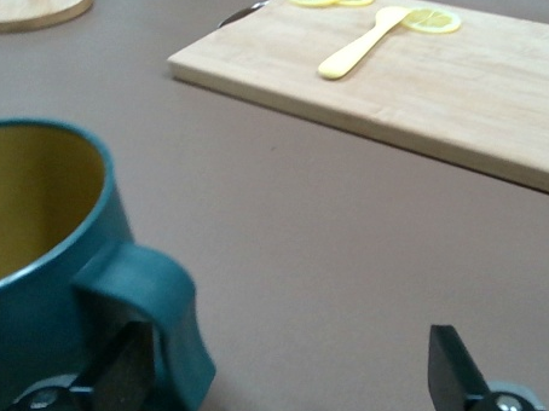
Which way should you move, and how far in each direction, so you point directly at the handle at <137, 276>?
left by 1.6 inches; up by 1.5 inches

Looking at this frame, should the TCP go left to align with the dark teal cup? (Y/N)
Y

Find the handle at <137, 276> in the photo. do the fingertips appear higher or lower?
lower

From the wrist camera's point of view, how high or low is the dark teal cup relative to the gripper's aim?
up by 1.7 inches

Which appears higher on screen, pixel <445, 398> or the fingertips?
the fingertips

